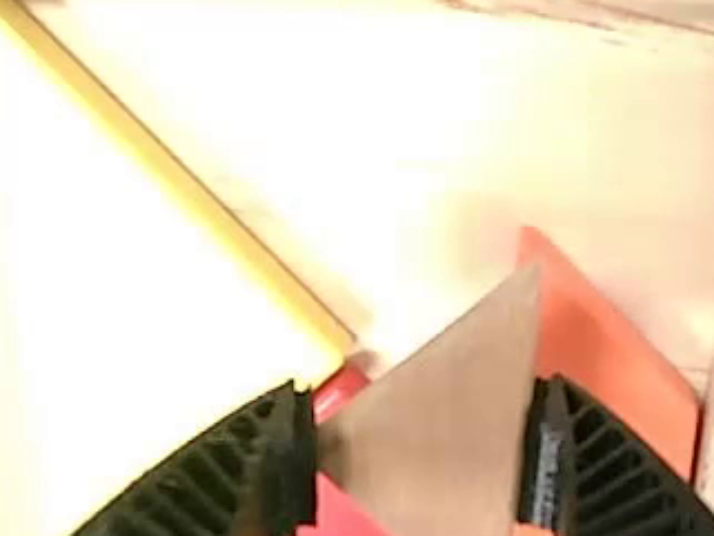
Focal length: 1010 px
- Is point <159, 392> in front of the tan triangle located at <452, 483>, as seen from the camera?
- no
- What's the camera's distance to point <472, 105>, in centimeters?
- 13 cm
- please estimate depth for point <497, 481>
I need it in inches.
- 5 in
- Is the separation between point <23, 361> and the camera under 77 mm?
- no
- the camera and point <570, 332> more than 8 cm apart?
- yes
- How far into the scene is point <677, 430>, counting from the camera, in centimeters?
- 14 cm
